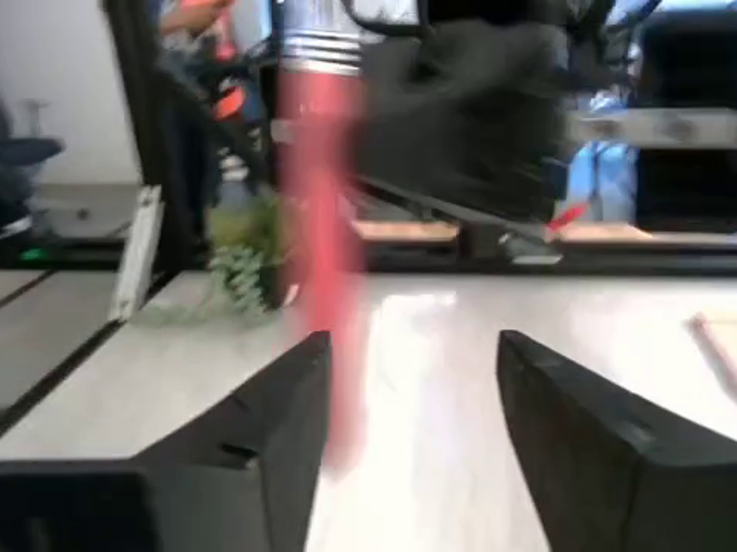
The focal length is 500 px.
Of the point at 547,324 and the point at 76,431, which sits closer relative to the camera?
the point at 76,431

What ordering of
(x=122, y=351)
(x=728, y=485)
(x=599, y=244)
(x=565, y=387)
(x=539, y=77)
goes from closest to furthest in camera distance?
1. (x=728, y=485)
2. (x=565, y=387)
3. (x=539, y=77)
4. (x=122, y=351)
5. (x=599, y=244)

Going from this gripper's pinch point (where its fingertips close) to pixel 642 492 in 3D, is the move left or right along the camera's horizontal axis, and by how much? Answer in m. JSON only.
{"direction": "right", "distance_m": 0.019}

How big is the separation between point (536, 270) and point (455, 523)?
37.8cm

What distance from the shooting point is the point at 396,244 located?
0.675m

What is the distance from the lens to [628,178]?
15.1cm

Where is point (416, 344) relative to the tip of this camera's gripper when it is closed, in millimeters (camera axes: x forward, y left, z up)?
(363, -33, -47)

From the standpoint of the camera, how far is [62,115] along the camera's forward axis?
10.707ft

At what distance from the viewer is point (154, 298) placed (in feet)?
1.968

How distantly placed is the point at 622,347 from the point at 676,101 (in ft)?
1.162

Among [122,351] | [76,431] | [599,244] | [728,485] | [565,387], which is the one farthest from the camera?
[599,244]

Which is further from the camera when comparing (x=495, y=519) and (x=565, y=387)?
(x=495, y=519)

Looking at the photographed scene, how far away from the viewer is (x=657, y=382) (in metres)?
0.392

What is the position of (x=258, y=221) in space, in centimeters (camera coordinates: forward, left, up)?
(54.4, 11.9, 5.9)

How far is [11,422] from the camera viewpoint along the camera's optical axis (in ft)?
1.300

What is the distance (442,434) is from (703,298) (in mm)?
359

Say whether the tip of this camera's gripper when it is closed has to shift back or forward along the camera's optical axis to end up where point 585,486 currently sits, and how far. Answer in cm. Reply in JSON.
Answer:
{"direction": "back", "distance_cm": 3.8}

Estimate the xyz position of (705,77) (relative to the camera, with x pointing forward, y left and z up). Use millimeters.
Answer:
(135, -95, 56)

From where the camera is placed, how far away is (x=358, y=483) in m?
0.318

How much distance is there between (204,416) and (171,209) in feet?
1.912

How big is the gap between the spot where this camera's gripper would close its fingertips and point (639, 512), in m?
0.055

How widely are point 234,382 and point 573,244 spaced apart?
452 millimetres

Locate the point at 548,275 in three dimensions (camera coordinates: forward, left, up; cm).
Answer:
(59.7, -21.9, 0.1)

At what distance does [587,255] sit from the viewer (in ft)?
1.994

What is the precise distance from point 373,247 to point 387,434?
1.120ft

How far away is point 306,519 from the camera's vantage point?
0.083 metres

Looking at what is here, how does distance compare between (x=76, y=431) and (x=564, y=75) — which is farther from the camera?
(x=76, y=431)
